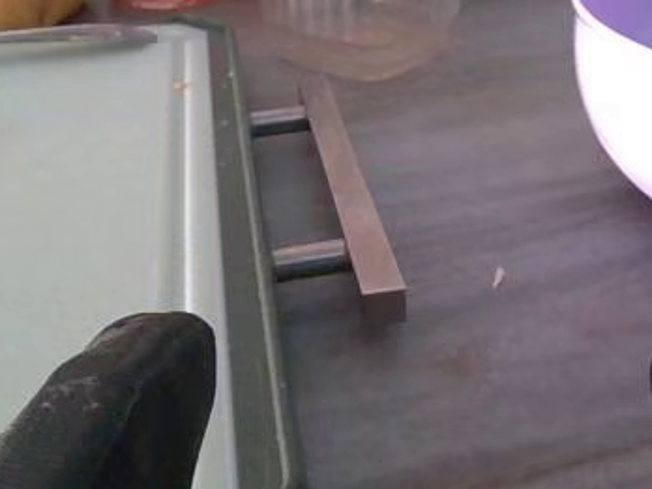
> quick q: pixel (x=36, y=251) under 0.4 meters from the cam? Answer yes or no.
yes
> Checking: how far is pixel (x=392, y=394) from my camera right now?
0.164 meters
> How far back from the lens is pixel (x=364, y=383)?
0.167 meters
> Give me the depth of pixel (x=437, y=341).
0.178 meters
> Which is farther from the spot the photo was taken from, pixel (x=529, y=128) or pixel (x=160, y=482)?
pixel (x=529, y=128)
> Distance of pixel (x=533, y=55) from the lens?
0.333 meters
